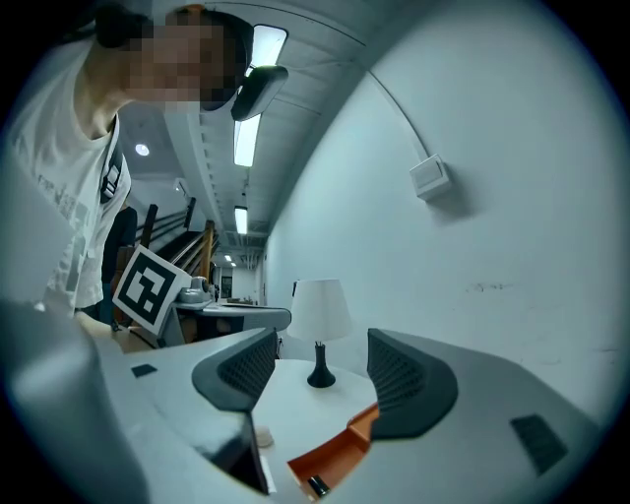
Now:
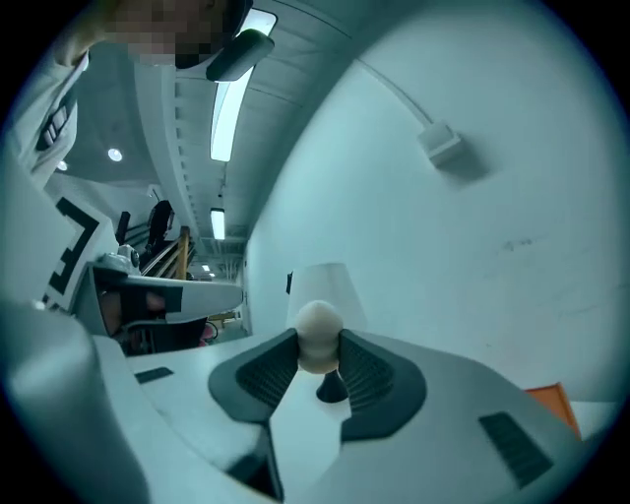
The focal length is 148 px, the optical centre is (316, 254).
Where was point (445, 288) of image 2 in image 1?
[418, 312]
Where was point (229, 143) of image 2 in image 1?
[252, 149]
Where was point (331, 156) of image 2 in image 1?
[342, 172]
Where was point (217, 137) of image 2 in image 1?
[239, 143]
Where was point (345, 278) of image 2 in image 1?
[335, 292]
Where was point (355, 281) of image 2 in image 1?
[352, 291]
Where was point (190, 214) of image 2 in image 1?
[215, 209]
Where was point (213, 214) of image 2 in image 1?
[236, 211]
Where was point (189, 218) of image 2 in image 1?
[214, 212]
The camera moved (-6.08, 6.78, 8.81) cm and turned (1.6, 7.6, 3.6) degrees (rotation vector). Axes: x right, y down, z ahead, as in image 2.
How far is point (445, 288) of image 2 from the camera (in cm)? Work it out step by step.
In image 1: (418, 312)
Lens distortion: too large to triangulate
Estimated depth: about 26.7 cm
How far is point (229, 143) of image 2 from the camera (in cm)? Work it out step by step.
In image 1: (252, 149)
Lens distortion: too large to triangulate
Estimated depth: about 100.2 cm
